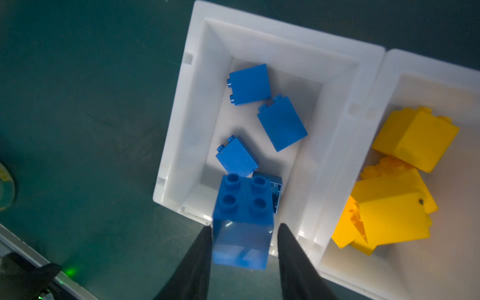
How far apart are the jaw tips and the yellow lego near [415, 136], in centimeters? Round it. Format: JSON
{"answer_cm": 17}
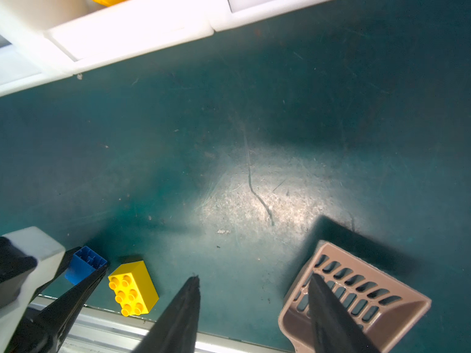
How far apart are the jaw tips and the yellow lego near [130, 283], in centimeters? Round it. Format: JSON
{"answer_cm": 18}
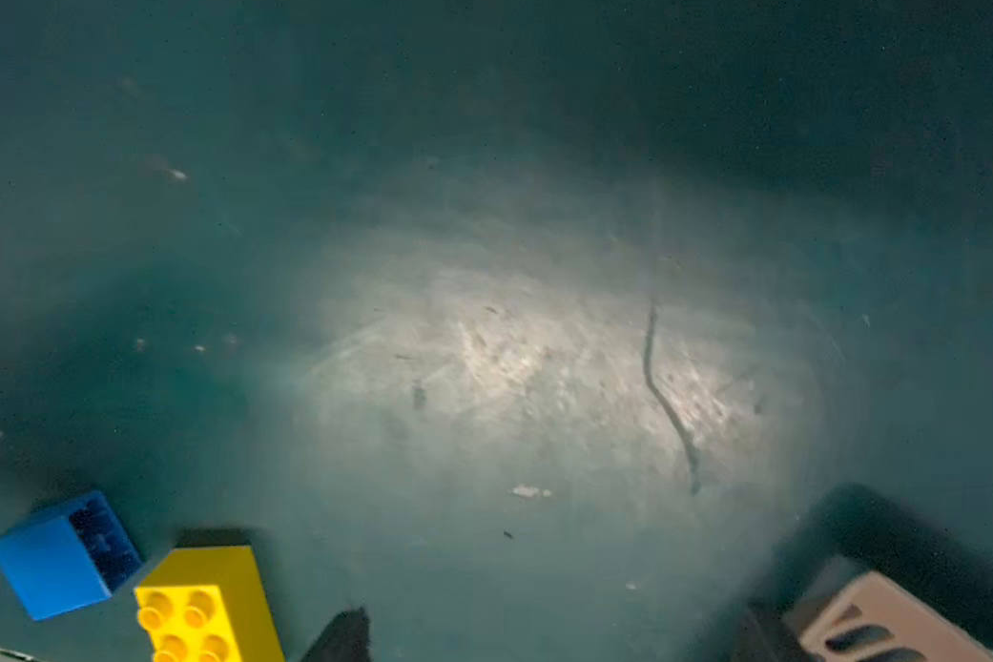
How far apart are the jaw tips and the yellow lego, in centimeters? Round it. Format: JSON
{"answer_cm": 16}
